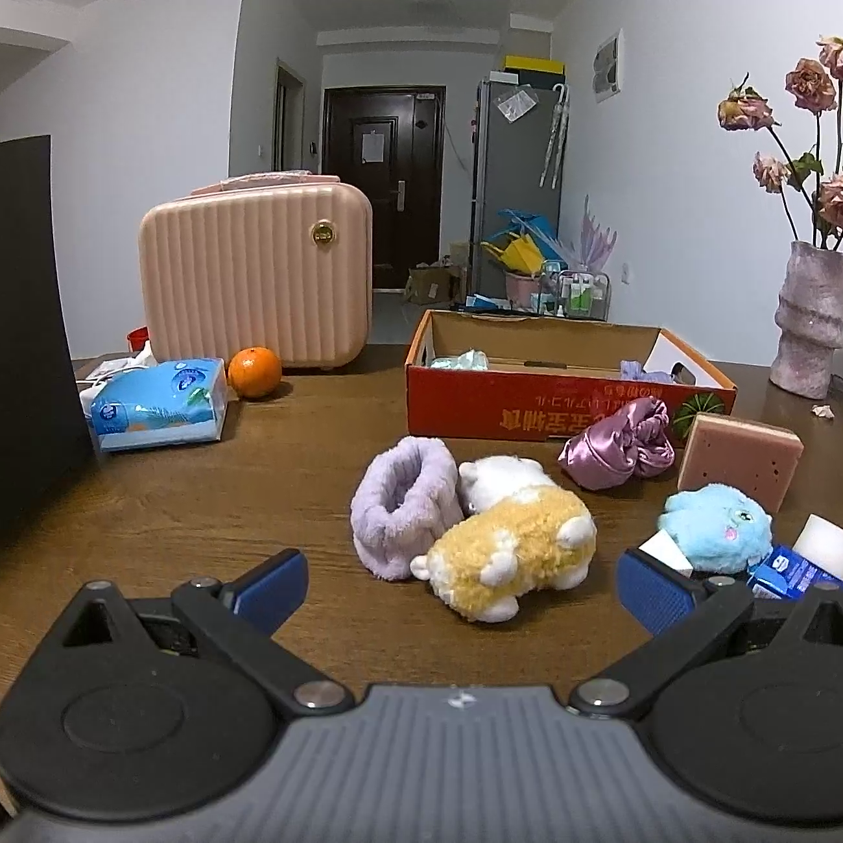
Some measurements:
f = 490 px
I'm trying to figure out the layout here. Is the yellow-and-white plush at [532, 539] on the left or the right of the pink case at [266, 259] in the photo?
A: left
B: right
B
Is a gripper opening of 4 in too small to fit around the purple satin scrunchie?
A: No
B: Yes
A
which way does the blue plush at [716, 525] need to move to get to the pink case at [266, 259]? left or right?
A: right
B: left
B
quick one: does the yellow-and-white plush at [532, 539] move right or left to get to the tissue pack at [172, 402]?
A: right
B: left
B
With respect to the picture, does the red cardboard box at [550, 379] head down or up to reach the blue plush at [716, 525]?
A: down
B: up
A
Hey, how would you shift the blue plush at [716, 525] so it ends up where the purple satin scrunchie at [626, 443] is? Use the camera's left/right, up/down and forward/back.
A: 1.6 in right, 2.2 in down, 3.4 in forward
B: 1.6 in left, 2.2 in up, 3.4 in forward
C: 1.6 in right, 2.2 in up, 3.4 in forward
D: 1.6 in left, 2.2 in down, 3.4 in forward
B
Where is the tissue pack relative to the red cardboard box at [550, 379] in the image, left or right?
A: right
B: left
B
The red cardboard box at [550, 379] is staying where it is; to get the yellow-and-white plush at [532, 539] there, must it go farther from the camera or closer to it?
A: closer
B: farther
B
